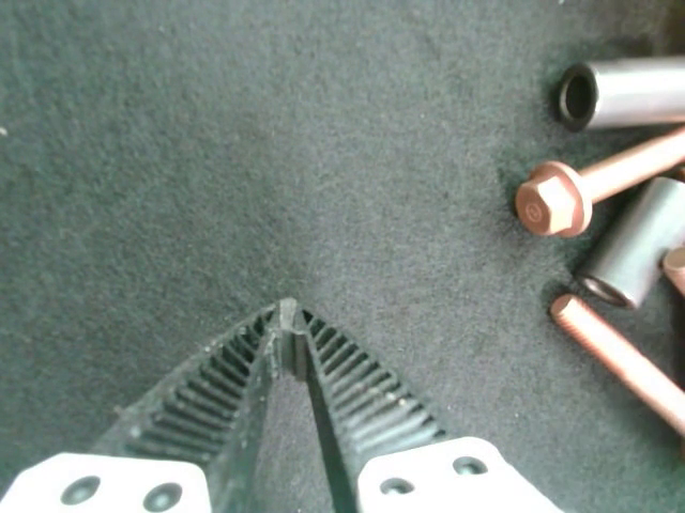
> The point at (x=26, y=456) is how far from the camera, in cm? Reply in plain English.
It's roughly 12.1 centimetres from the lens.
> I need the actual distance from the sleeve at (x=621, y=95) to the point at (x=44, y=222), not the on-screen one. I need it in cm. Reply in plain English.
It's about 14.7 centimetres.
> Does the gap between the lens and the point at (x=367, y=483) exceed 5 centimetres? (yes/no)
Yes.
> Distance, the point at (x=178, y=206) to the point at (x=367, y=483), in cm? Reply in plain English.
Estimated: 8.2 centimetres.
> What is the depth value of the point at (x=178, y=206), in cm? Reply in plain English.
12.3 centimetres or so.
